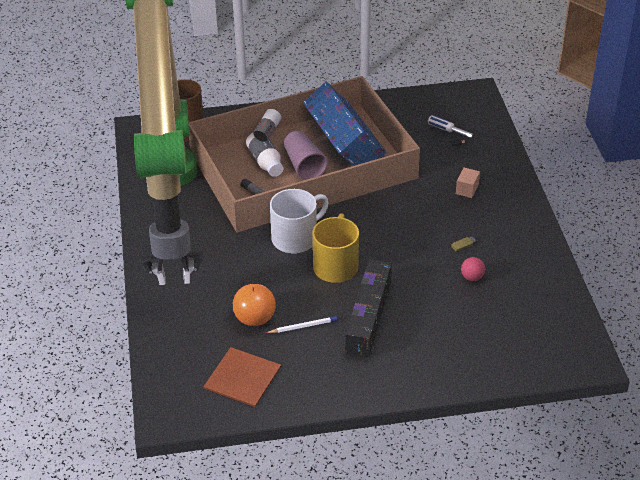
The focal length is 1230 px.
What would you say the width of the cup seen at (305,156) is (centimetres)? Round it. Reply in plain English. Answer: Looks like 6 centimetres.
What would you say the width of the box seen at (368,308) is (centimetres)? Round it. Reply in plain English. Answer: Looks like 5 centimetres.
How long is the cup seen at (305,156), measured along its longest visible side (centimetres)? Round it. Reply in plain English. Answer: Around 10 centimetres long.
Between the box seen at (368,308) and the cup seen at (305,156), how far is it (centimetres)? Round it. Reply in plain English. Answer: Straight line: 40 centimetres.
